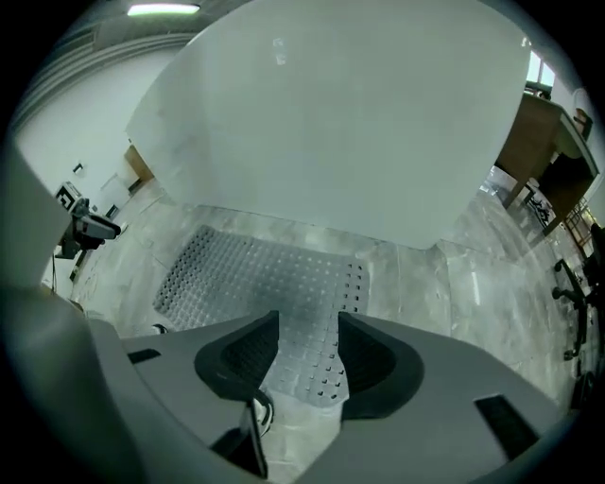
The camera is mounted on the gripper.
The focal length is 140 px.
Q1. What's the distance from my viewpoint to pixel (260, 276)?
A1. It's roughly 0.388 m from the lens.

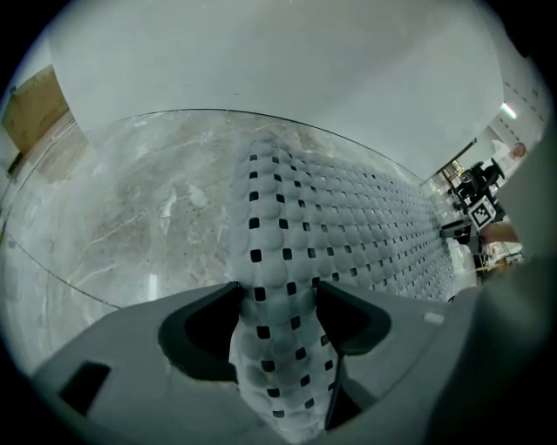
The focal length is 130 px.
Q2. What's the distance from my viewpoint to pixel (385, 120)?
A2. It's roughly 0.233 m from the lens.

